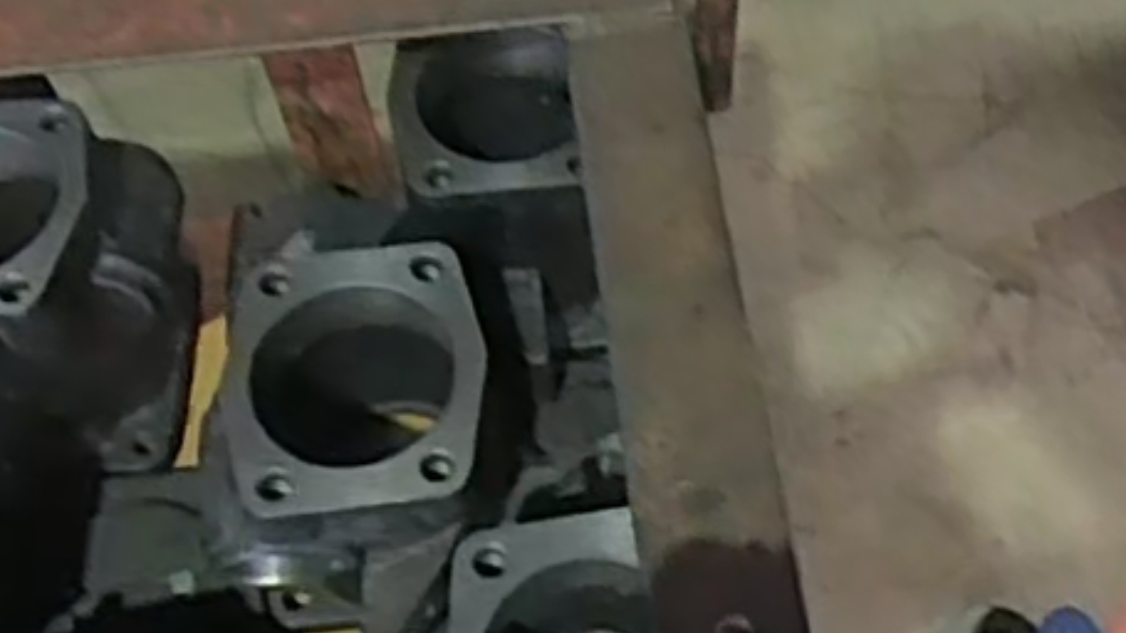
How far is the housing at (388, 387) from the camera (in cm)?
58.3
